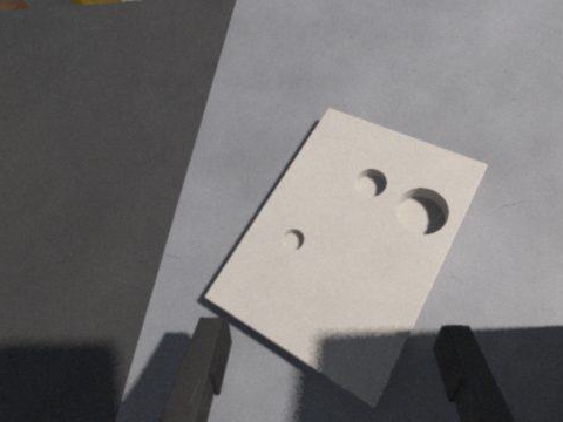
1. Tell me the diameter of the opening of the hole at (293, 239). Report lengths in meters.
approx. 0.011 metres
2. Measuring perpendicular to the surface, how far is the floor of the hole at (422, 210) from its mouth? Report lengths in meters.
approx. 0.010 metres
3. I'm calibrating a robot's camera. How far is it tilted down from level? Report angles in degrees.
approx. 62°
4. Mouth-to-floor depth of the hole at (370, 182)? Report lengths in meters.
approx. 0.007 metres
